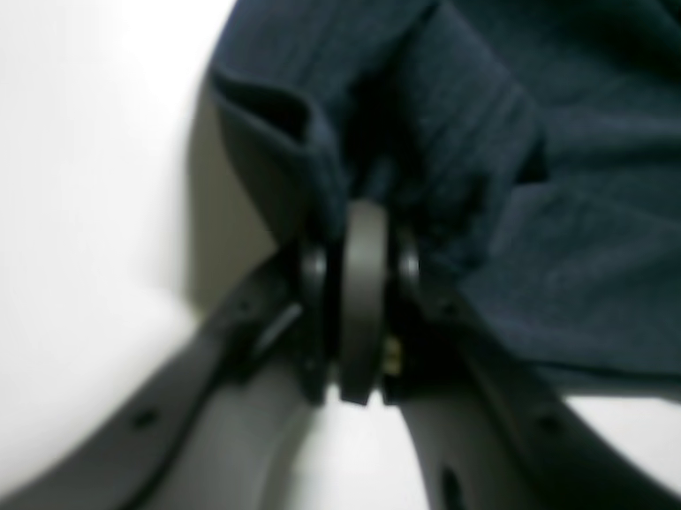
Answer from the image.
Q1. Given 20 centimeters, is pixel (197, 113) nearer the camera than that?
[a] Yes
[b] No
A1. a

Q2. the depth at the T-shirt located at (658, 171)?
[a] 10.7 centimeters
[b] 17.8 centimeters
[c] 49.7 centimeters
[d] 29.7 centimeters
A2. b

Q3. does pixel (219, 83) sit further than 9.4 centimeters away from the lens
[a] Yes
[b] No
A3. a

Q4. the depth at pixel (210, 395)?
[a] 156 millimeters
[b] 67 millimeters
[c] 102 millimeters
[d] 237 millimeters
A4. b

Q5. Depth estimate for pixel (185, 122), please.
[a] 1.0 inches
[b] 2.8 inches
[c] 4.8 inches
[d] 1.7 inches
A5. c

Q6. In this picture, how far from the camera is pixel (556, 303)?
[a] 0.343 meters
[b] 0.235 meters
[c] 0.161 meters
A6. c

